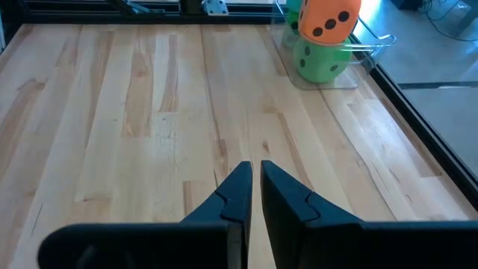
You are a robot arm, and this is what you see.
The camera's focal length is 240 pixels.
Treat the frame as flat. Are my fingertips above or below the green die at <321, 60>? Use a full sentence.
The fingertips appear below the green die at <321, 60> in the frame.

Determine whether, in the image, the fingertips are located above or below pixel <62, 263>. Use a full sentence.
In the image, the fingertips are above pixel <62, 263>.

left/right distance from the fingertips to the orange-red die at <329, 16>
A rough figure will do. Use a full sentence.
I need to move sideways to line up with the orange-red die at <329, 16>, and the move is 14cm right.

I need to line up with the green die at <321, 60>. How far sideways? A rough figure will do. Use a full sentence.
The lateral move that lines the hand up with the green die at <321, 60> is 14cm right.

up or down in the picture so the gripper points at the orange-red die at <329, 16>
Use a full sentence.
In the gripper's camera frame, the direction toward the orange-red die at <329, 16> is up.

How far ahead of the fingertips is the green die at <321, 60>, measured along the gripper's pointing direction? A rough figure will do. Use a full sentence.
In the gripper's forward direction, the gap from the tips to the green die at <321, 60> measures 36cm.

